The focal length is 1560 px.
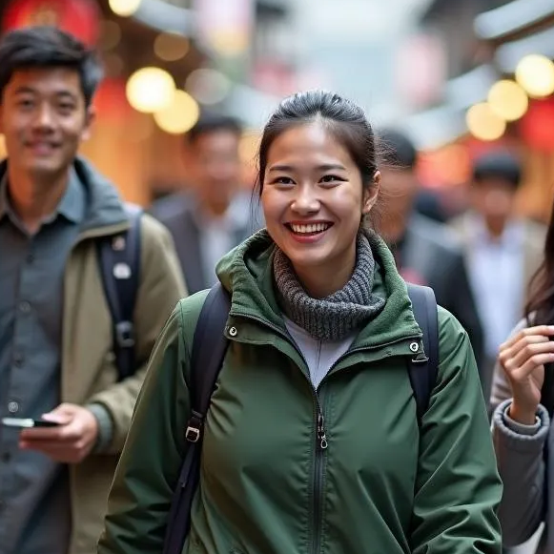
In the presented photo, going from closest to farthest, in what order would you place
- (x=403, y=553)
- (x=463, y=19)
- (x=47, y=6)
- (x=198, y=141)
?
(x=403, y=553) < (x=198, y=141) < (x=47, y=6) < (x=463, y=19)

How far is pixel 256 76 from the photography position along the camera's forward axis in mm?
46471

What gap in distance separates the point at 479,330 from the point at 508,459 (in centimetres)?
360

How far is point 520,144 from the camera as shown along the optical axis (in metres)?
28.0

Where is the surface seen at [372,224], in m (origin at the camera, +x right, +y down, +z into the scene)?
(0.21, -0.12, 3.44)

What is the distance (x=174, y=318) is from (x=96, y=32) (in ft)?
29.2

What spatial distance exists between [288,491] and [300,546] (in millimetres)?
111

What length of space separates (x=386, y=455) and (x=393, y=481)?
0.06 metres

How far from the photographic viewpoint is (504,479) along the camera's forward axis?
358 cm

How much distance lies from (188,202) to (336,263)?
15.4ft

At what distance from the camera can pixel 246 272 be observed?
3250 mm

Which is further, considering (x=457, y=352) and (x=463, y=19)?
(x=463, y=19)

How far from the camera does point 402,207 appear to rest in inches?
264

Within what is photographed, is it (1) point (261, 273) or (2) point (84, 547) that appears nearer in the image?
(1) point (261, 273)

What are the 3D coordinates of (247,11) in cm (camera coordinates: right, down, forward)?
(-54, -484, 2870)

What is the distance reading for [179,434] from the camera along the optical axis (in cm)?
325

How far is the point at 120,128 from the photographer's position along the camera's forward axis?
65.2 ft

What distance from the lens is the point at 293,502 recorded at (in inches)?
120

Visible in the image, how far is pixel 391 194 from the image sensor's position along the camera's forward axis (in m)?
3.53

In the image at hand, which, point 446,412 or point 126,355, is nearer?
point 446,412

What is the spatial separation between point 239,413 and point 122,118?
50.6 ft

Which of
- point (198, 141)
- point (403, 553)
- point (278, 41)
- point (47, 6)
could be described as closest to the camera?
point (403, 553)

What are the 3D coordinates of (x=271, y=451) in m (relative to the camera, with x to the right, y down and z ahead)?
(-0.01, 0.34, 3.06)
